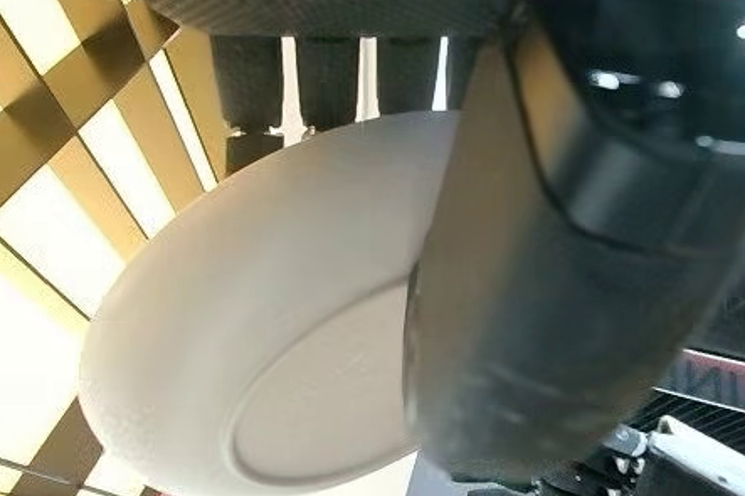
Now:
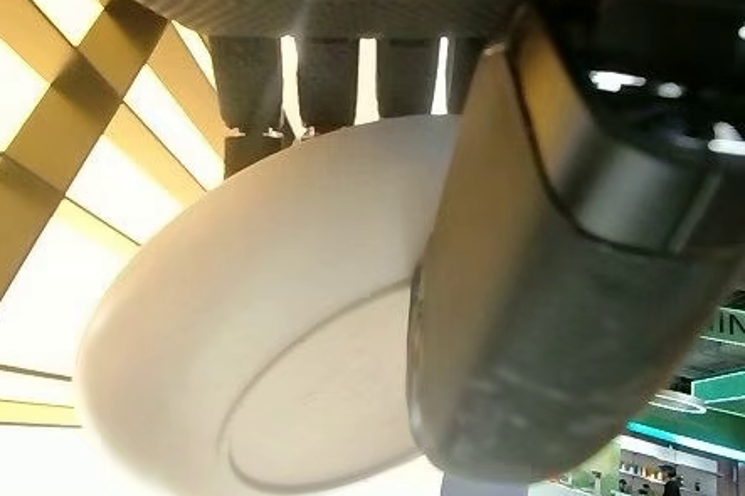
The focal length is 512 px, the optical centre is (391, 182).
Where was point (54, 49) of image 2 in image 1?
[19, 75]
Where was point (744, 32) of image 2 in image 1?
on the gripper
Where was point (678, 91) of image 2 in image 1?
on the gripper
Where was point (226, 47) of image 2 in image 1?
on the gripper
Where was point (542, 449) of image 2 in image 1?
on the gripper
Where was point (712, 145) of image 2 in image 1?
on the gripper
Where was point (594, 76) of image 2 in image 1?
on the gripper
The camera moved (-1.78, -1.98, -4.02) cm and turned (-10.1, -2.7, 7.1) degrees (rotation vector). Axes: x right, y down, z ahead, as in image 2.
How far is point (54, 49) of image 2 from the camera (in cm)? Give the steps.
Match in image 1: (19, 75)
Lens distortion: small
With the camera's turn undone = (19, 75) rotated by (10.1, 2.7, -7.1) degrees = (23, 29)
Disparity in x = 23 - 54 = -31 px
Pixels from centre = 23 - 391 = -368 px
Depth = (focal length * move right - pixels from centre * move ahead) / disparity = (512 * (-1.78) - (-368) * (-4.02)) / (-31) = (-911.36 - 1479.36) / (-31) = -2390.72 / (-31) = 77.1 cm
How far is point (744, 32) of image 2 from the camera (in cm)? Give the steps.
Match in image 1: it moves with the camera, so can't triangulate
Estimated depth: about 5.3 cm
